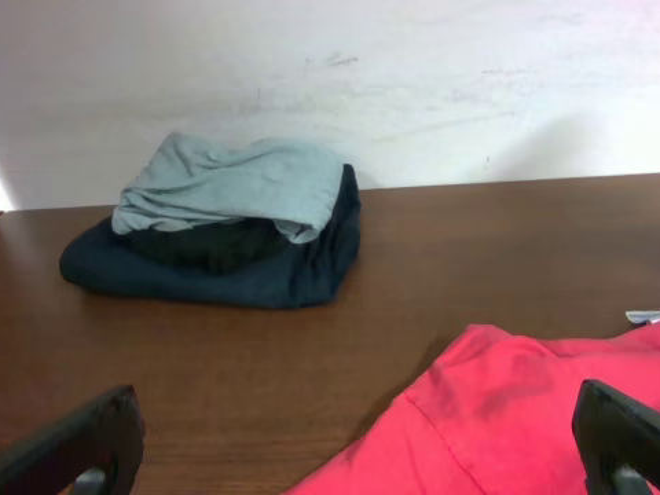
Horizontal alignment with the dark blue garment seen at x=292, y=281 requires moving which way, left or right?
left

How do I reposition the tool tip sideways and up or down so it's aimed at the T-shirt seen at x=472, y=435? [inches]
2.6 right, 5.7 down

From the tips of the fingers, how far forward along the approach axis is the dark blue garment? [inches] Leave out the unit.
10.8

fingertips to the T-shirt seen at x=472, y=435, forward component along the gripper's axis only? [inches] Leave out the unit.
4.7

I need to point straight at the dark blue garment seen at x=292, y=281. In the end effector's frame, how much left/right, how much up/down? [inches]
2.4 left, 5.1 down

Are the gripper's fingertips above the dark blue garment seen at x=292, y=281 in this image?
no

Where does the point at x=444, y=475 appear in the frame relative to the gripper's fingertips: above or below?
below

